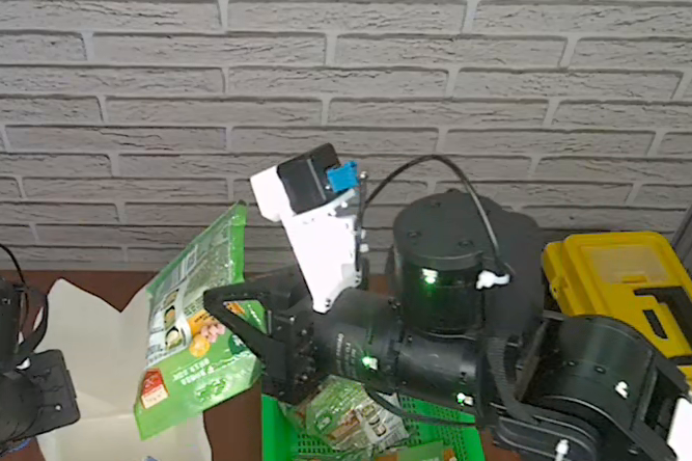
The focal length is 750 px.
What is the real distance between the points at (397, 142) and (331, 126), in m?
0.101
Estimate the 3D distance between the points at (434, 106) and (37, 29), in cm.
53.2
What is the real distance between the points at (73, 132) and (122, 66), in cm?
13.3
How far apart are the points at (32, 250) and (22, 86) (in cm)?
31.0
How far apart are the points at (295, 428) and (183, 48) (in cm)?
51.7
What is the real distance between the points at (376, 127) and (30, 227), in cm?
56.9
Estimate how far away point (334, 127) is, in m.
1.066
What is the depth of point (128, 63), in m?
0.989
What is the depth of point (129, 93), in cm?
102.3
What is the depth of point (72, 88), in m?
1.018
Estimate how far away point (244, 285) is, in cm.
51.0
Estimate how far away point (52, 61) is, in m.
0.985
